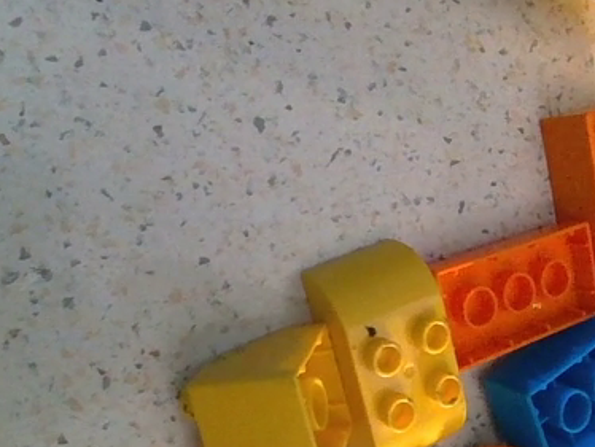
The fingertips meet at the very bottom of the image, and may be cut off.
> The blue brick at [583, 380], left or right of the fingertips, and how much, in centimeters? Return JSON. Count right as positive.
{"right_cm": 9.2}
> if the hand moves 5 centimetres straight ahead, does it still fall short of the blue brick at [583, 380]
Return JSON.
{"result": true}
